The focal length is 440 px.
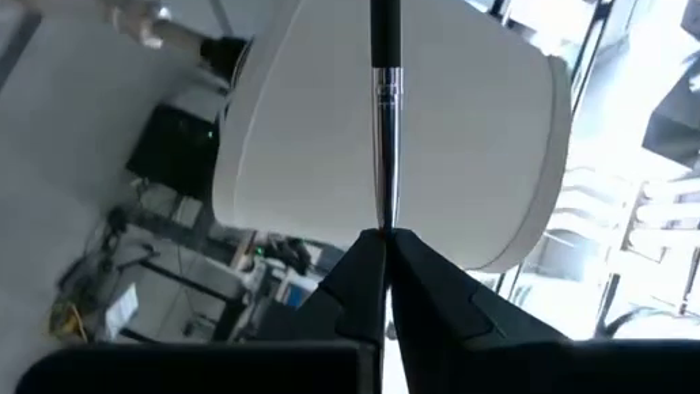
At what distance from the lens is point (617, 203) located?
2.83m

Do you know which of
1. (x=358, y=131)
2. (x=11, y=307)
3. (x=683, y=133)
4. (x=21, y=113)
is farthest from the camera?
(x=683, y=133)

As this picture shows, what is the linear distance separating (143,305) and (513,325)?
362.4 centimetres

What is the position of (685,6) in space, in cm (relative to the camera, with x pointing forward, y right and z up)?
(253.4, 200.4, 113.9)

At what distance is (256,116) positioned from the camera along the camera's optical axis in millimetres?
254

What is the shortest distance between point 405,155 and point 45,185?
7.680 feet

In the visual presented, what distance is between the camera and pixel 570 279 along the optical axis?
9.774ft

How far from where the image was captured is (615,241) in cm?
271.1

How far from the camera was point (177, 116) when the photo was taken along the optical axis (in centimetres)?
284.3

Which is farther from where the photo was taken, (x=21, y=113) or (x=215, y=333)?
(x=215, y=333)

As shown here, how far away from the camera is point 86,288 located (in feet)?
9.22

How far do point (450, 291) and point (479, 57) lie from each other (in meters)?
0.25

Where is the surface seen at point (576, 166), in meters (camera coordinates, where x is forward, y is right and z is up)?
(3.036, 1.580, 0.214)

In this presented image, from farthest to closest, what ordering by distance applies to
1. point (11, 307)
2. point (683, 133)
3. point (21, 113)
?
point (683, 133)
point (11, 307)
point (21, 113)

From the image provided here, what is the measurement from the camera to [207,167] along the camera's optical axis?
281.2 cm

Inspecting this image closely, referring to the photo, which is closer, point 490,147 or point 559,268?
point 490,147

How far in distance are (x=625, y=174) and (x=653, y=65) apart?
27.11 inches

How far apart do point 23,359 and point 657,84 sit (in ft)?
13.05

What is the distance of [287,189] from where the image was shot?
28.3 cm

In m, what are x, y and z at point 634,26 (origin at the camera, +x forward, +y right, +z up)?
(3.057, 2.035, 1.221)

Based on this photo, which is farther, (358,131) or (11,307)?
(11,307)

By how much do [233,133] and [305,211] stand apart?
0.07 meters

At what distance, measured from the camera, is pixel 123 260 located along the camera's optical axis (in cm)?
299.7
